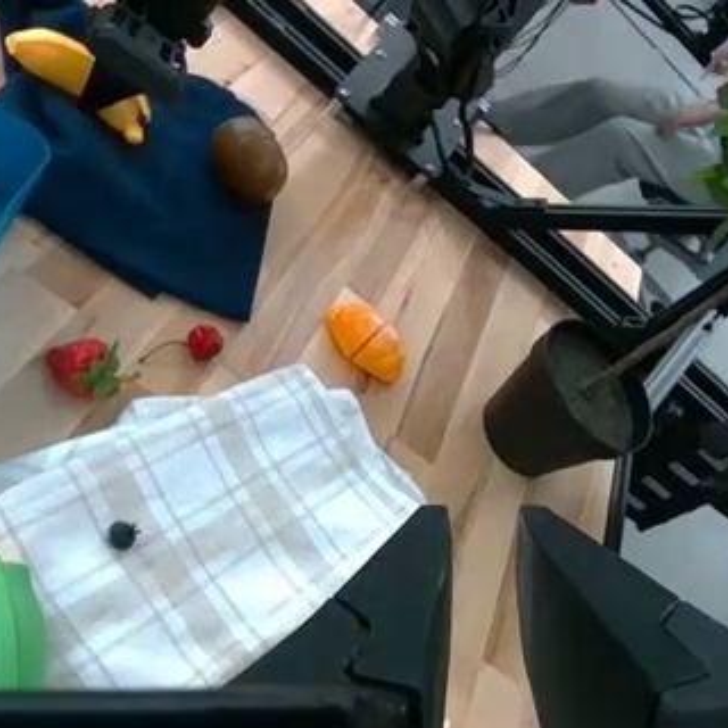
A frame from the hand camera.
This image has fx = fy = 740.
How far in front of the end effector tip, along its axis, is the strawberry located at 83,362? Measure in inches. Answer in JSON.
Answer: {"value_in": 11.9}
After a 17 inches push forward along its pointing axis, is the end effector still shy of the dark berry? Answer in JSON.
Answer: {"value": false}
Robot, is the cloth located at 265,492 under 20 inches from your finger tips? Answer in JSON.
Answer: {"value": true}
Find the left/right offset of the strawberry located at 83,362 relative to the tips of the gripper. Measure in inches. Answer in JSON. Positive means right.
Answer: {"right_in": -8.1}
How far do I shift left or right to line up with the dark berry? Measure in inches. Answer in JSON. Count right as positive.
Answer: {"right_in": -6.6}
